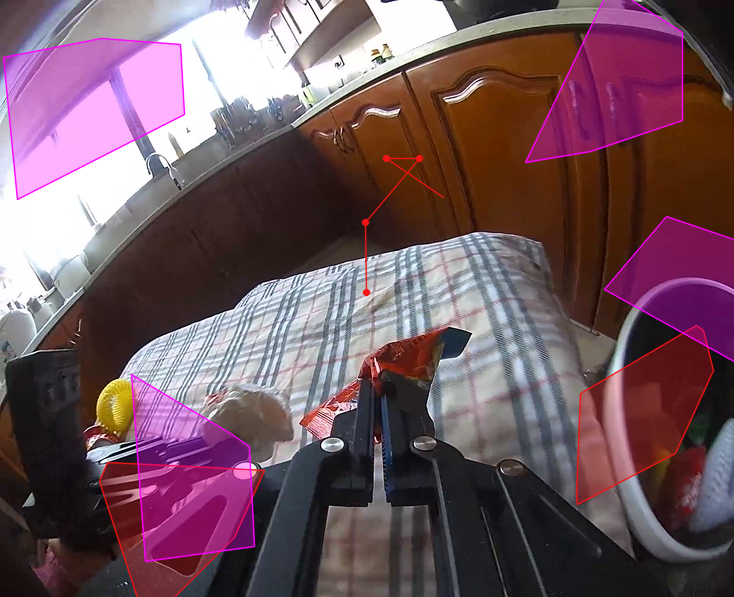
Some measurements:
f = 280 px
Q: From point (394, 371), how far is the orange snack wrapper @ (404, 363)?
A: 0.006 m.
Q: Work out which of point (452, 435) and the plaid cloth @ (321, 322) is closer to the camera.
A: Point (452, 435).
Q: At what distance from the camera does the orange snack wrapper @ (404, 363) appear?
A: 0.122 m.
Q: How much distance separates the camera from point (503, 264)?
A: 0.240 m.
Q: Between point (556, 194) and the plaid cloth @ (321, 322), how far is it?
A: 0.535 m.
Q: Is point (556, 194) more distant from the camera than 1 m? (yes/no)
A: No.
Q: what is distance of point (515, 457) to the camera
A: 0.125 m.
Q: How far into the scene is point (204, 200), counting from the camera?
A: 1.129 m.
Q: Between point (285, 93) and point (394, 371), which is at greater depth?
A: Point (285, 93).
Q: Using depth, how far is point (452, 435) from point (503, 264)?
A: 0.163 m.
